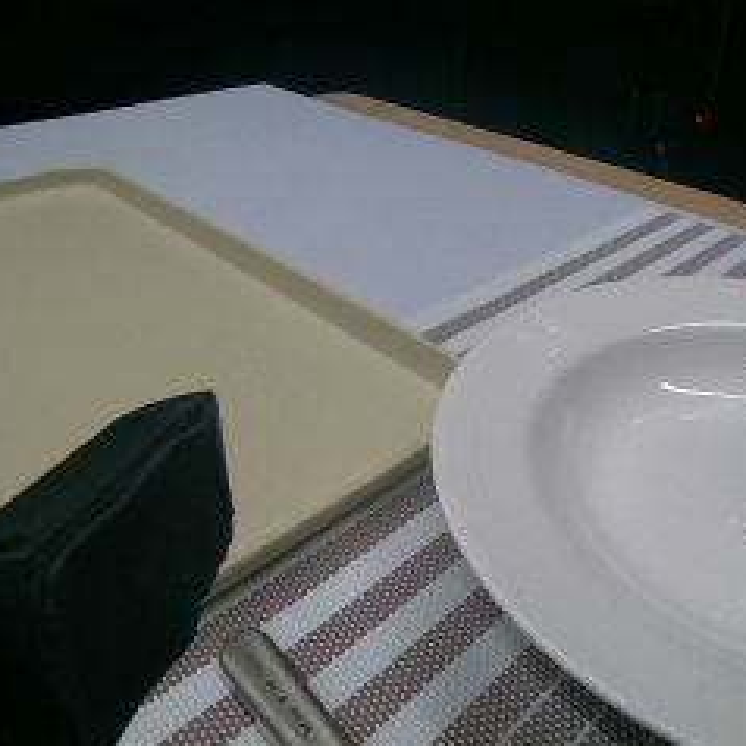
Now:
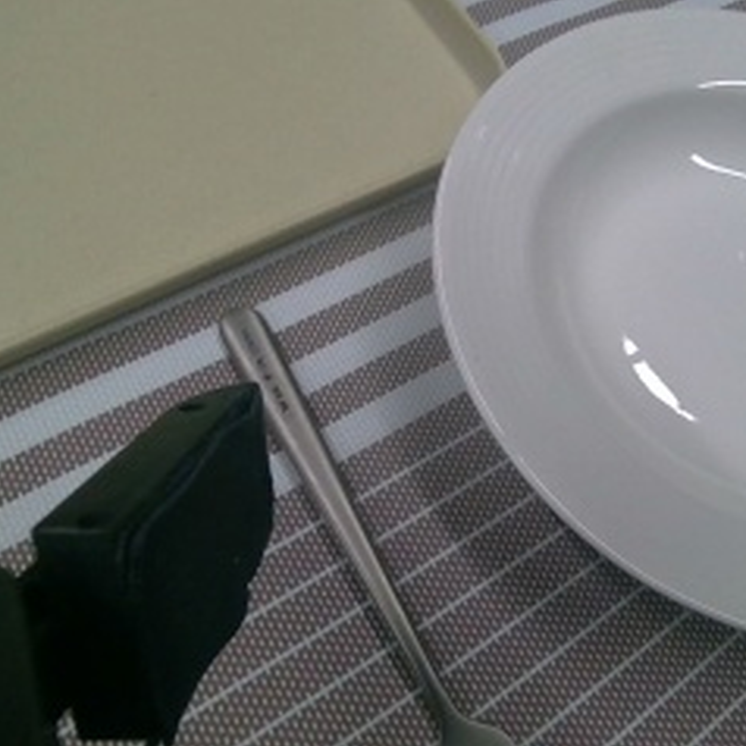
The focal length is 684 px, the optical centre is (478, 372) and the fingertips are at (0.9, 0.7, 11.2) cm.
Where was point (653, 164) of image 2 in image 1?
[629, 402]
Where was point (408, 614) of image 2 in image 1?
out of view
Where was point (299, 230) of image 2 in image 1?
[293, 538]
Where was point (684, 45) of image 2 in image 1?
[629, 305]
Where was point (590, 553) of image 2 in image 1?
out of view
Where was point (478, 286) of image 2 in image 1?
[496, 524]
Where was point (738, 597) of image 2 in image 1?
out of view
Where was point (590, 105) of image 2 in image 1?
[556, 362]
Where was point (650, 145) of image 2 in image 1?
[621, 387]
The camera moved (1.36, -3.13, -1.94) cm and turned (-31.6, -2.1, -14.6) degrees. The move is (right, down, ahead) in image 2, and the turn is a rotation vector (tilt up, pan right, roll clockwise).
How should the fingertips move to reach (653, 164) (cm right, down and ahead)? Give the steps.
Match in image 1: (629, 402)
Lens distortion: small
Corrected for the turn = (629, 402) rotated by (31.6, 2.1, 14.6) degrees = (715, 44)
Shift in y = 44 - 164 = -120 px
Pixels from centre = 44 - 372 = -328 px
Depth = (focal length * move down - pixels from centre * move ahead) / shift = (684 * (-3.13) - (-328) * (-1.94)) / (-120) = (-2140.92 - 636.32) / (-120) = -2777.24 / (-120) = 23.1 cm
Right of the camera = (x - centre x) * depth / focal length = (653 - 478) * 23.1 / 684 = 5.9 cm
Down from the camera = (y - centre y) * depth / focal length = (164 - 372) * 23.1 / 684 = -7.0 cm
Offset = (right, down, depth) - fingertips = (5.9, -7.0, 23.1) - (0.9, 0.7, 11.2) = (5.0, -7.7, 11.9) cm
Between the fingers? no
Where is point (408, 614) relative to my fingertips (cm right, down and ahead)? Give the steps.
Match in image 1: out of view, so can't triangulate
Depth ~ 17.7 cm
Right of the camera = (x - centre x) * depth / focal length = (408 - 478) * 17.7 / 684 = -1.8 cm
Down from the camera = (y - centre y) * depth / focal length = (614 - 372) * 17.7 / 684 = 6.3 cm
Offset = (right, down, depth) - fingertips = (-1.8, 6.3, 17.7) - (0.9, 0.7, 11.2) = (-2.7, 5.6, 6.5) cm
Between the fingers? no
